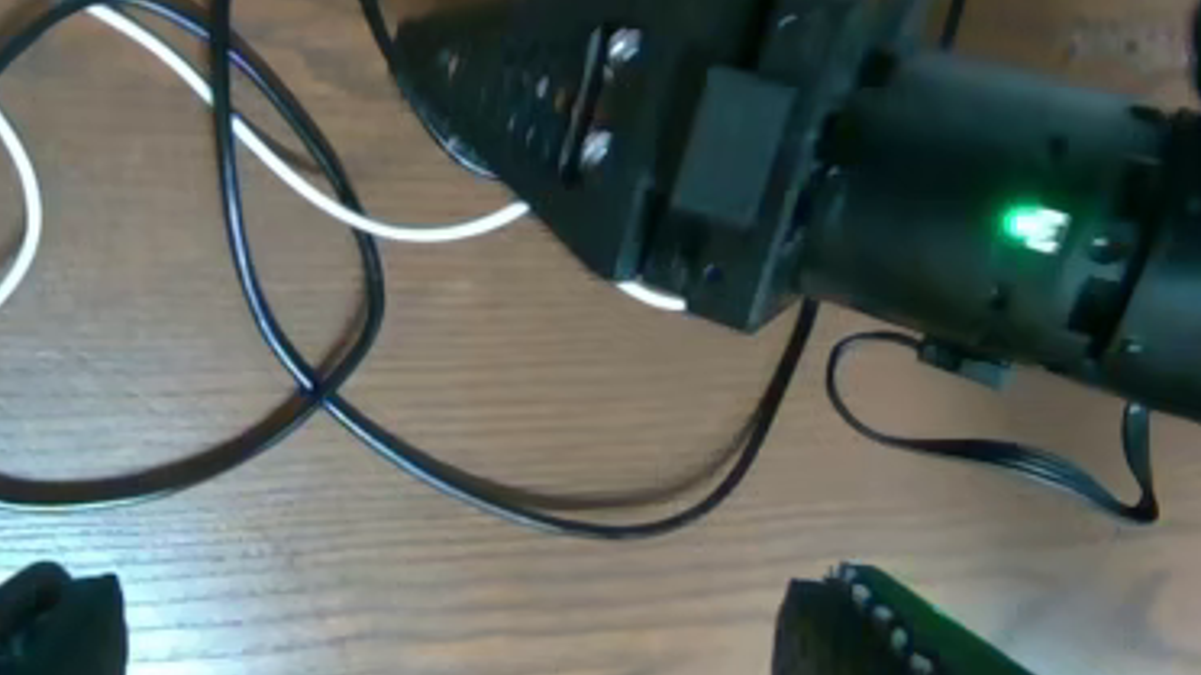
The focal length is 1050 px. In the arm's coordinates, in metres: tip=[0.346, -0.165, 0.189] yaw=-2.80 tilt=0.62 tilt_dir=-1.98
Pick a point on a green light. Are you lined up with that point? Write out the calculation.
Green light: at (1034, 224)
Spot straight below the gripper: (121, 372)
Offset right in the image ≈ 0.133 m
Offset up in the image ≈ 0.039 m
Image right, in the arm's axes = (cos(yaw), sin(yaw)) = (cos(-2.80), sin(-2.80)) = (-0.942, -0.335)
Image up, in the arm's axes = (-sin(yaw), cos(yaw)) = (0.335, -0.942)
Move = offset right × image right + offset up × image up = 0.133 × (-0.942, -0.335) + 0.039 × (0.335, -0.942) = (-0.112, -0.081) m
Target = tip + move = (0.346, -0.165) + (-0.112, -0.081) = (0.234, -0.246) m
Distance to move = √((-0.112)² + (-0.081)²) = 0.138 m
Lined up (within 0.02 m)? 0.138 ≥ 0.02, so no
